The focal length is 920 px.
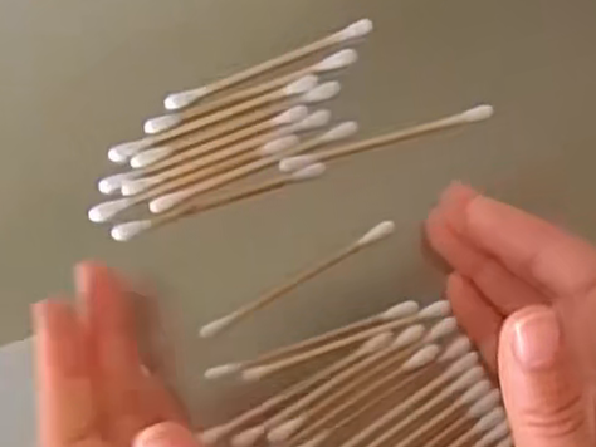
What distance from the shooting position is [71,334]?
0.254 metres

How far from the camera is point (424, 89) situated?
644mm

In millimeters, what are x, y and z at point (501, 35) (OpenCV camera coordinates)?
(136, -125, 623)

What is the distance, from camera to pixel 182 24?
25.59 inches

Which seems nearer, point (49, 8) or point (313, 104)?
point (313, 104)

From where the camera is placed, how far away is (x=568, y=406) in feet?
0.715

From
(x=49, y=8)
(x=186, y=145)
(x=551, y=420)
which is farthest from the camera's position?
(x=49, y=8)

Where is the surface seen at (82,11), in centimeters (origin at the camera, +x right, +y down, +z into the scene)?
(-14.1, -13.8, 61.6)

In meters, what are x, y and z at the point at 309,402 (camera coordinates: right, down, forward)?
(0.004, 0.057, 0.291)

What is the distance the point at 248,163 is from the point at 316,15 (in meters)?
0.381

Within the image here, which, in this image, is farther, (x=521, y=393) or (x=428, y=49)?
(x=428, y=49)

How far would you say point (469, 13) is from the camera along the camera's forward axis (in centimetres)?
62.9

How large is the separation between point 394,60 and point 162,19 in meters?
0.162

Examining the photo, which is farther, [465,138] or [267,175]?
[465,138]

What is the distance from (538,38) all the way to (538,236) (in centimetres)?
39.7

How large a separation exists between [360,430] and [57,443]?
10.0cm

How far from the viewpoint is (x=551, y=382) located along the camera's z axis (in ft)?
0.717

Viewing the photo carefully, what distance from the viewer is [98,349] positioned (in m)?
0.258

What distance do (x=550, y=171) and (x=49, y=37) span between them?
1.116 ft

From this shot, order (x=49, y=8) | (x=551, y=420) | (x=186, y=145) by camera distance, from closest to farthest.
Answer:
(x=551, y=420) < (x=186, y=145) < (x=49, y=8)

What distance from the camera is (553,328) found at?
0.217 meters

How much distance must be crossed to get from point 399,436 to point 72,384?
0.106m

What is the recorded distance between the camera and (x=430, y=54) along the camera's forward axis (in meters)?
0.642
